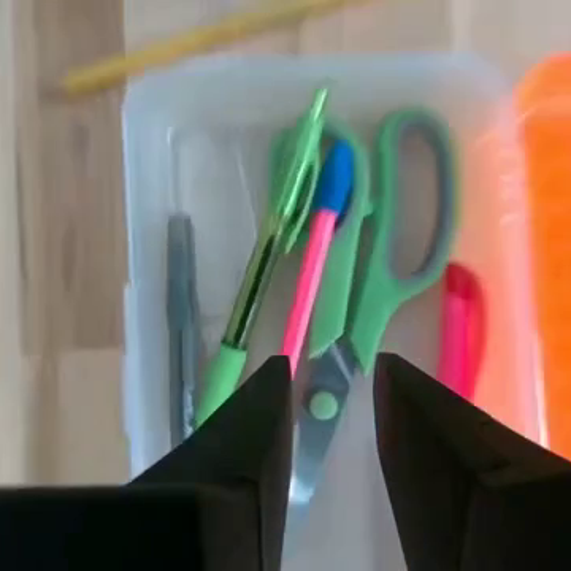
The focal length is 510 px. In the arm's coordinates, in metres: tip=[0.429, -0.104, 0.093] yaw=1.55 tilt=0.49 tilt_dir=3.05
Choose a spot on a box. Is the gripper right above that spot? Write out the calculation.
Box: at (145, 238)
Going straight down, the gripper lands at: (301, 364)
Gap right in the image ≈ -0.060 m
Gap up in the image ≈ 0.048 m
Image right, in the arm's axes = (cos(yaw), sin(yaw)) = (cos(1.55), sin(1.55)) = (0.021, 1.000)
Image up, in the arm's axes = (-sin(yaw), cos(yaw)) = (-1.000, 0.021)
Move = gap right × image right + gap up × image up = -0.060 × (0.021, 1.000) + 0.048 × (-1.000, 0.021) = (-0.049, -0.059) m
Target = tip + move = (0.429, -0.104) + (-0.049, -0.059) = (0.380, -0.163) m
Distance to move = √((-0.049)² + (-0.059)²) = 0.077 m
Lined up (within 0.02 m)? 0.077 ≥ 0.02, so no
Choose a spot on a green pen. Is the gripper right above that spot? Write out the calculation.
Green pen: at (264, 260)
Going straight down, the gripper lands at: (301, 364)
Gap right in the image ≈ -0.014 m
Gap up in the image ≈ 0.037 m
Image right, in the arm's axes = (cos(yaw), sin(yaw)) = (cos(1.55), sin(1.55)) = (0.021, 1.000)
Image up, in the arm's axes = (-sin(yaw), cos(yaw)) = (-1.000, 0.021)
Move = gap right × image right + gap up × image up = -0.014 × (0.021, 1.000) + 0.037 × (-1.000, 0.021) = (-0.037, -0.013) m
Target = tip + move = (0.429, -0.104) + (-0.037, -0.013) = (0.392, -0.117) m
Distance to move = √((-0.037)² + (-0.013)²) = 0.039 m
Lined up (within 0.02 m)? 0.039 ≥ 0.02, so no
